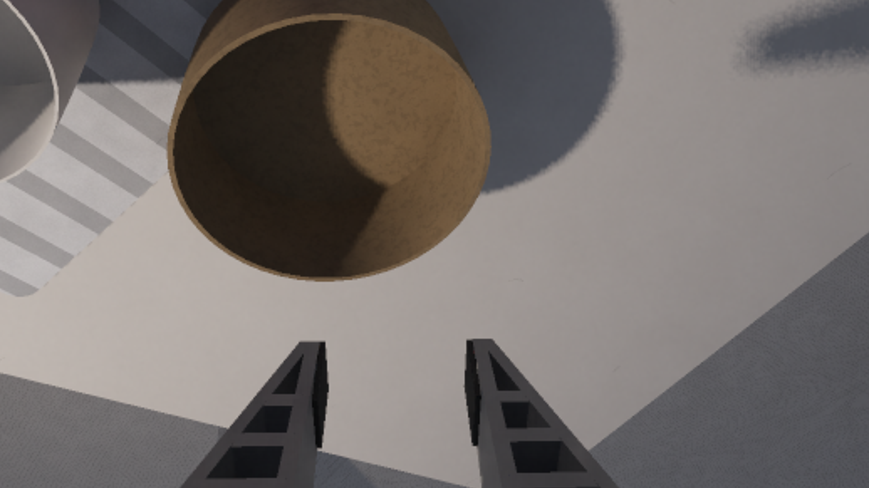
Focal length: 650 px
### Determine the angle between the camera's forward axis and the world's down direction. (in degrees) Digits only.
43

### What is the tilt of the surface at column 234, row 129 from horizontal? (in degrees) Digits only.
0

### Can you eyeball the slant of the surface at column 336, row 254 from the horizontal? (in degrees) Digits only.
90

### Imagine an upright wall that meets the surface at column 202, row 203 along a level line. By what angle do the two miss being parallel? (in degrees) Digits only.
0

